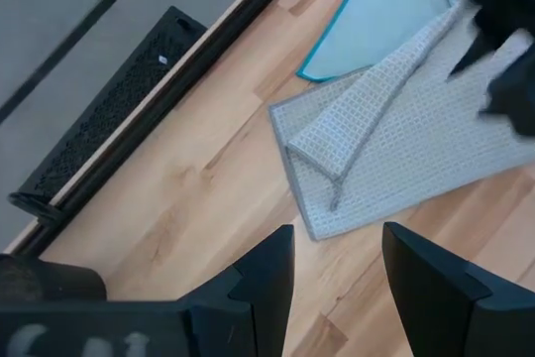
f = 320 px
Q: What's the along-axis gap between the gripper tips and the grey towel at (422, 129), in cm? A rough figure will do.
A: 28 cm
Q: How far across, left or right, is the grey towel at (422, 129) from the jaws, in cm? A rough figure will do.
A: right by 12 cm
